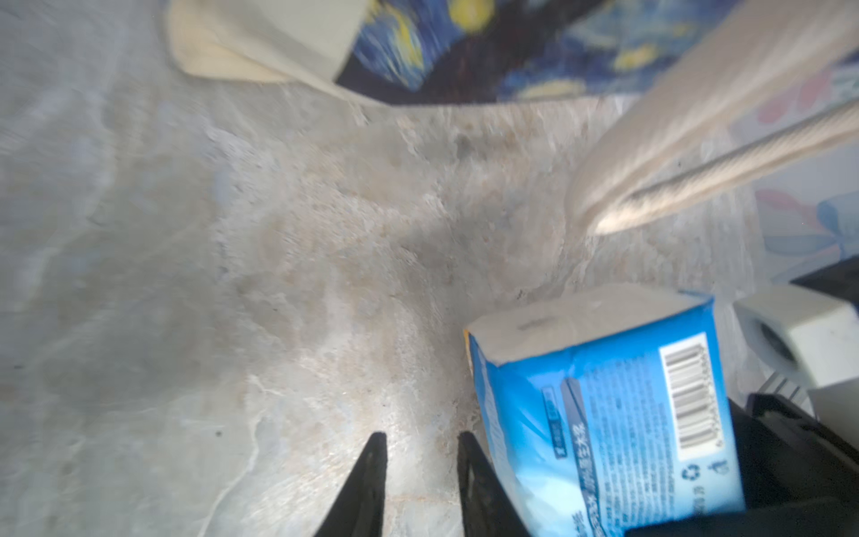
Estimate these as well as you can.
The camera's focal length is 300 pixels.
the pack at column 604, row 418 observed depth - 4 in
the pack at column 604, row 418 lateral offset - 3 in right
